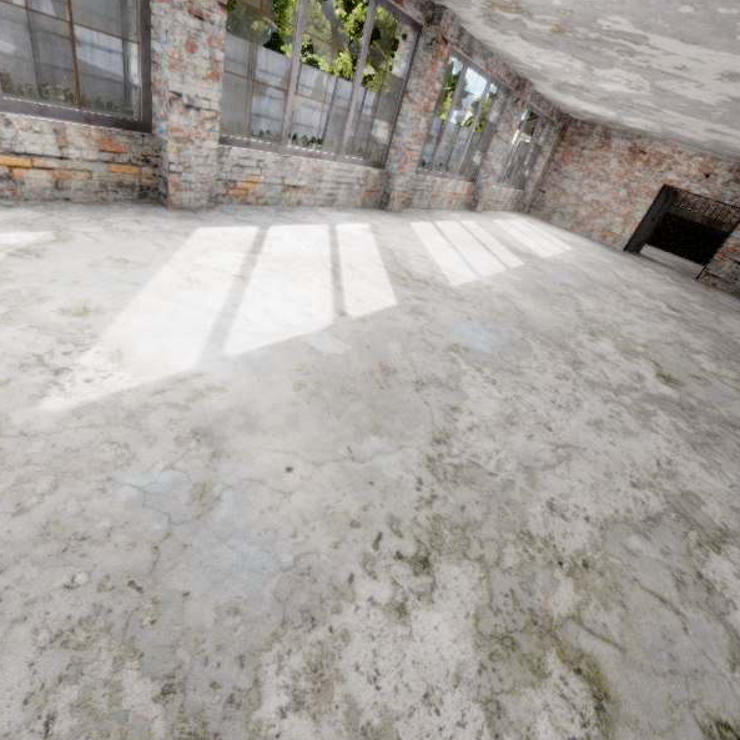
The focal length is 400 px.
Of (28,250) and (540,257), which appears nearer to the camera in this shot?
(28,250)

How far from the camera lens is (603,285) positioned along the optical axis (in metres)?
8.00

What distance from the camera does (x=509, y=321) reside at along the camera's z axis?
4713mm

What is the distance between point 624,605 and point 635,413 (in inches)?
87.8

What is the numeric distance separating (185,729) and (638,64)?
871cm

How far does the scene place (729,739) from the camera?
4.98 ft

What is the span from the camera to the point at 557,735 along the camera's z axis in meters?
1.37

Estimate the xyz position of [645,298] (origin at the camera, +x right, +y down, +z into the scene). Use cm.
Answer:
(558, -144, 805)

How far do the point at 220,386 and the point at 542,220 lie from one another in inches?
603

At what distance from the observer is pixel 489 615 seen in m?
1.66

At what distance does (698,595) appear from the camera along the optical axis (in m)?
2.06

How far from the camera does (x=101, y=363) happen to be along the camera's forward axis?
2260 mm

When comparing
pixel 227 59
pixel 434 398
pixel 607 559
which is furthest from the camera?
pixel 227 59

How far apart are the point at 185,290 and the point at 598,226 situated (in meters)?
15.1

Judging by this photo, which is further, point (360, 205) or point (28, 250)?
point (360, 205)

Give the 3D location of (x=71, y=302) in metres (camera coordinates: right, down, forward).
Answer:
(-1.97, -0.45, 2.65)

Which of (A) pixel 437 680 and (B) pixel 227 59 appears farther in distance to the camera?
(B) pixel 227 59

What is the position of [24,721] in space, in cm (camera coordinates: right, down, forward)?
(-92, 94, 107)

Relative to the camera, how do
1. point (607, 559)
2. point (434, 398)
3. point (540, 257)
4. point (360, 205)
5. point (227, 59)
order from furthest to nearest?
point (227, 59)
point (540, 257)
point (360, 205)
point (434, 398)
point (607, 559)

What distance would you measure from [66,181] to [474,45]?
25.3ft

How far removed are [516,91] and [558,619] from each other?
38.7 ft

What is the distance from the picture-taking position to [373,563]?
1.72 meters

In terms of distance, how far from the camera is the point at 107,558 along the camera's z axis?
145cm
